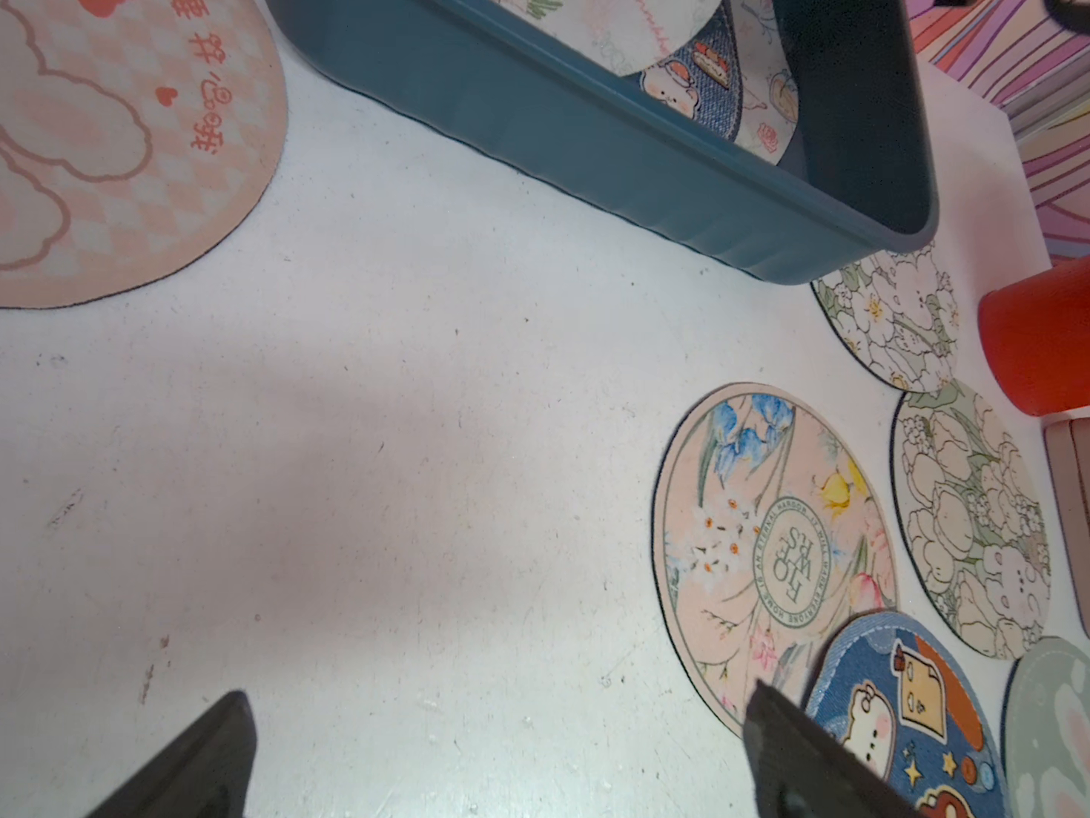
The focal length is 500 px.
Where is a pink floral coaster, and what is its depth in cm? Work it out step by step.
Location: (770, 529)
Opposite edges: (690, 413), (818, 654)
Size in the image = √((818 - 690)² + (654 - 413)²) = 273 px
Physical size ≈ 13.4 cm
Distance from the camera = focal length · physical size / size in the image = 500 · 13.4 / 273 = 24.5 cm
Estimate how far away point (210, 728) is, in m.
0.083
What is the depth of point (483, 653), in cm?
18.9
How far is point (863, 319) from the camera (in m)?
0.340
